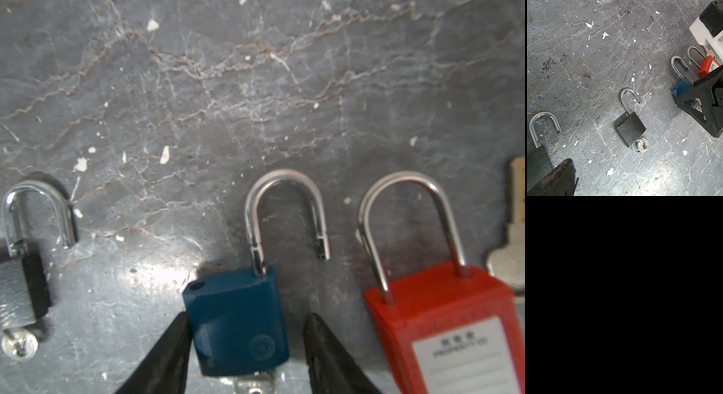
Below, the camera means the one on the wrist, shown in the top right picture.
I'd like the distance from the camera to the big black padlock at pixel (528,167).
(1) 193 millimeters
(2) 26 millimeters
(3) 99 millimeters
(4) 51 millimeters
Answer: (1) 193 millimeters
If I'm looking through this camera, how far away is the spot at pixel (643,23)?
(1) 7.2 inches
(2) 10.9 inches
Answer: (2) 10.9 inches
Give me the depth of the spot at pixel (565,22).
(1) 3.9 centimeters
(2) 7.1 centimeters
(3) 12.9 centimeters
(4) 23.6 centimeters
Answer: (4) 23.6 centimeters
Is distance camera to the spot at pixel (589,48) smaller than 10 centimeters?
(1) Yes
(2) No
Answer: (2) No
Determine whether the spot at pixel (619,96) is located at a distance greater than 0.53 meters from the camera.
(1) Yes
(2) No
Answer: (2) No
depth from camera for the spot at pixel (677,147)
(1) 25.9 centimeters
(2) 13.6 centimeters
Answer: (1) 25.9 centimeters
